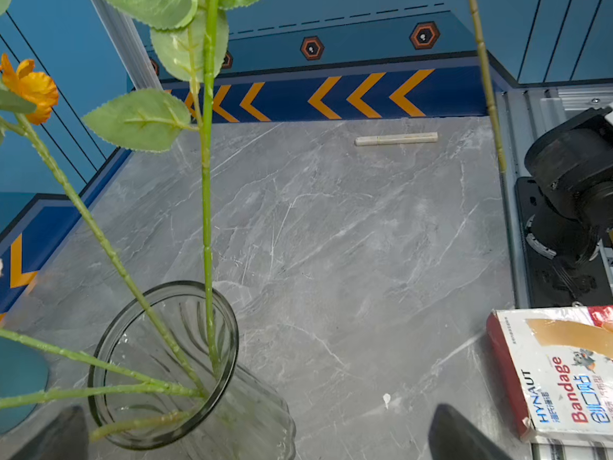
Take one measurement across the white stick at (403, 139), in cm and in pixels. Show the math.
Real span ~ 13.4 cm
Opposite edges: (355, 142), (437, 137)
Apparent span = sqrt((437 - 355)**2 + (142 - 137)**2) = 82 px
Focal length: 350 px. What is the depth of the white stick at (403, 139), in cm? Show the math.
Depth = focal length * real span / apparent span = 350 * 13.4 / 82 = 57.2 cm
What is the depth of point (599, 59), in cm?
54.5
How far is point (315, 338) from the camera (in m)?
0.425
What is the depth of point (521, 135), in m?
0.547
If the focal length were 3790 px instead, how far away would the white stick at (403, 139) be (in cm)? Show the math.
Depth = focal length * real span / apparent span = 3790 * 13.4 / 82 = 619.3 cm
